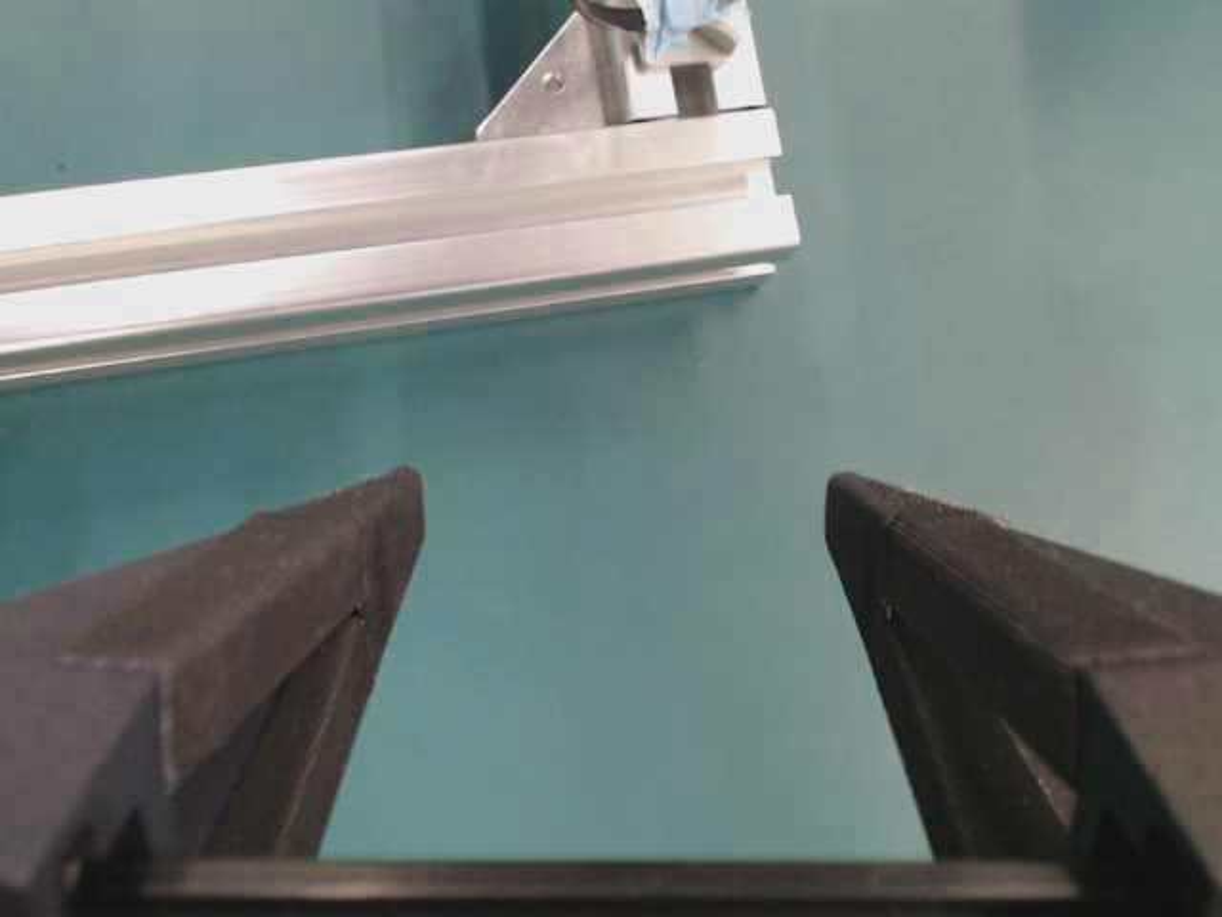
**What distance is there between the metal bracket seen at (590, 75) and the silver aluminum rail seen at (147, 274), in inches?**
3.8 inches

